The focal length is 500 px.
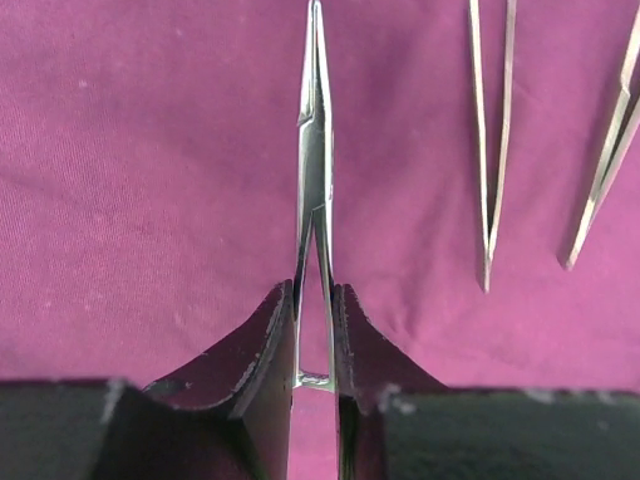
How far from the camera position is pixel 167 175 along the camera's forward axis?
0.166 metres

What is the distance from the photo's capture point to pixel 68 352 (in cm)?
20.6

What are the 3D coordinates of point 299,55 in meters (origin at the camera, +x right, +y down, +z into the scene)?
(-0.006, -0.055, 0.148)

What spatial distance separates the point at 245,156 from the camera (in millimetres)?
165

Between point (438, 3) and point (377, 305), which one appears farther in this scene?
point (377, 305)

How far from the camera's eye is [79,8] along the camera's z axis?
5.24 inches

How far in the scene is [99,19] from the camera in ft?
0.444

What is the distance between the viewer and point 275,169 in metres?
0.170

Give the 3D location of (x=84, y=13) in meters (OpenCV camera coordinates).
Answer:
(-0.064, -0.061, 0.134)

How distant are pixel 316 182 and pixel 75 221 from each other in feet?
0.306

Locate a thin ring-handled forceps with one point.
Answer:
(313, 117)

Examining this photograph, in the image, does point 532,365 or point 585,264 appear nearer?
point 585,264

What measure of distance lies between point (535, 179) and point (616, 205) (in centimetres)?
4.4

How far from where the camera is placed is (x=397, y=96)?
0.524 feet

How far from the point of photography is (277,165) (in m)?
0.169

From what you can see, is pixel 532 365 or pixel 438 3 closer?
pixel 438 3

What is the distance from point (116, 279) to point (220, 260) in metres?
0.039

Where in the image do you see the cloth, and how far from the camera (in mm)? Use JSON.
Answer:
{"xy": [126, 179], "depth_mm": 165}

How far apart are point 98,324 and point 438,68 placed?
161 millimetres
